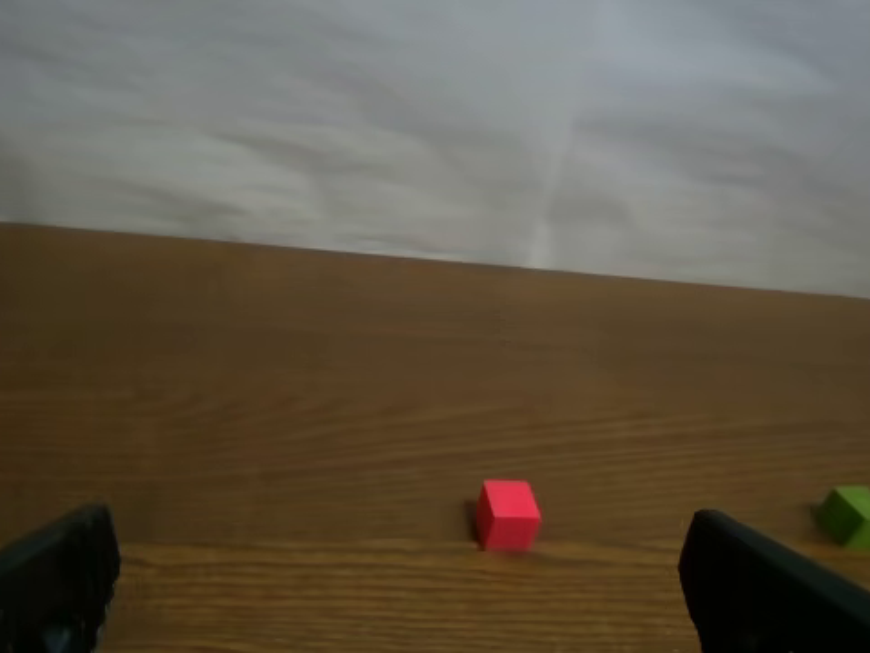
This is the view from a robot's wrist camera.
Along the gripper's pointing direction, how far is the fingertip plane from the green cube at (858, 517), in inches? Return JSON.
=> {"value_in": 8.4}
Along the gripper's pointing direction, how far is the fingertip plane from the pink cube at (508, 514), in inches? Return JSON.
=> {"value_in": 6.5}
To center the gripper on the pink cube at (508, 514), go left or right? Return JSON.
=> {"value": "right"}
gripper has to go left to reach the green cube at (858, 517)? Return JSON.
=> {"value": false}
